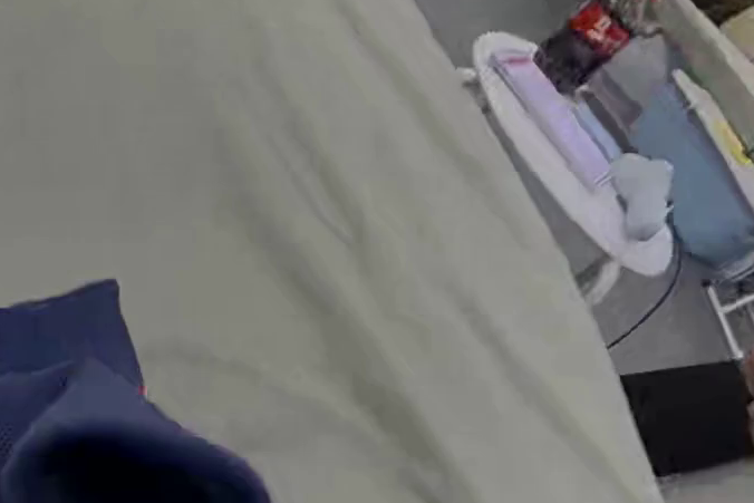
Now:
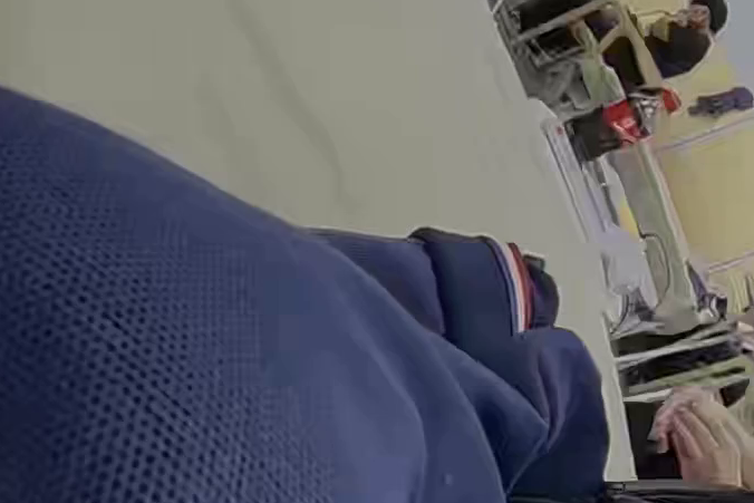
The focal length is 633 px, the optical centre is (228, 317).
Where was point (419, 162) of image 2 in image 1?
[21, 198]
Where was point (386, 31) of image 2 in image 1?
[24, 49]
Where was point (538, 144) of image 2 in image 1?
[441, 87]
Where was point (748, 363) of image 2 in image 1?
out of view
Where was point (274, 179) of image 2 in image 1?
out of view
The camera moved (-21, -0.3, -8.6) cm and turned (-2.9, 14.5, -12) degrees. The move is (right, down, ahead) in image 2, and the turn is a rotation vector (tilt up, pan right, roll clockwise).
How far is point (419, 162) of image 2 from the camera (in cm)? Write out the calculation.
Match in image 1: (21, 198)
Lens distortion: too large to triangulate
Depth by eye ≈ 28.6 cm
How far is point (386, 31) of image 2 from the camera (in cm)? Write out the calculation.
Match in image 1: (24, 49)
Lens distortion: too large to triangulate
Depth by eye ≈ 31.3 cm
